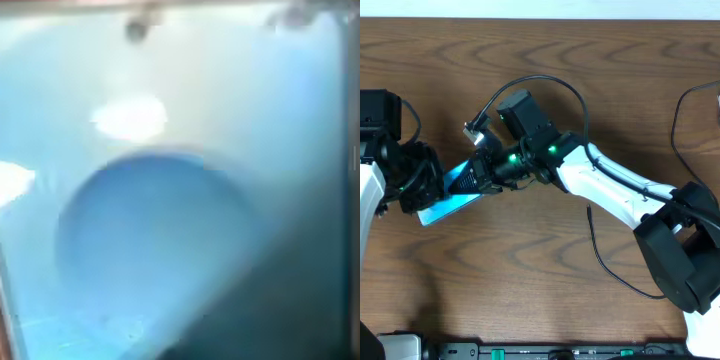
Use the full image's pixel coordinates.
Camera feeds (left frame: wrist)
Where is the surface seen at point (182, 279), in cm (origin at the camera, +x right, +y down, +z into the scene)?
(0.1, 1.7, 8.4)

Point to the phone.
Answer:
[163,201]

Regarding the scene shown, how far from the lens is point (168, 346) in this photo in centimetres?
8.6

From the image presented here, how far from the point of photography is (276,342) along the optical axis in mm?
85

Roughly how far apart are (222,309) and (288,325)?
0.013 meters

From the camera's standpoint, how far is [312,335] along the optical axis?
0.279ft

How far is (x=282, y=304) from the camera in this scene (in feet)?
0.276

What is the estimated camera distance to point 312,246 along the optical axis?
0.081 m

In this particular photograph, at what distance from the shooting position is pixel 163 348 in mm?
86

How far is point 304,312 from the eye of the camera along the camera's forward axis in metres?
0.084

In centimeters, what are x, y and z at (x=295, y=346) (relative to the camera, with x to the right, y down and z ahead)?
(2.1, 3.0, 8.6)

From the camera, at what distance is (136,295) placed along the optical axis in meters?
0.085
